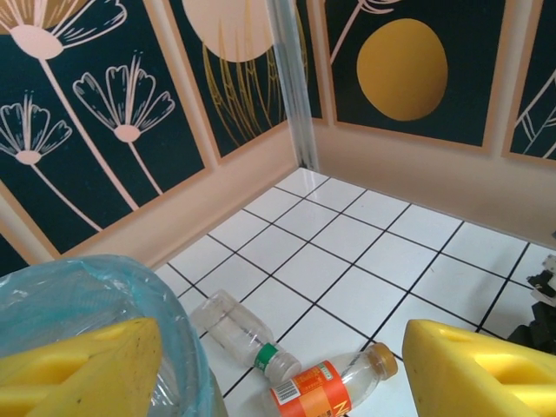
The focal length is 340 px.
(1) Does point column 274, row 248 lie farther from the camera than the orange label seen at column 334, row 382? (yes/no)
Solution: yes
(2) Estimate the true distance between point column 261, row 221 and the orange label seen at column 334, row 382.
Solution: around 399 millimeters
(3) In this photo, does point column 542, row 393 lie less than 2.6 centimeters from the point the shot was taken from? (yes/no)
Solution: no
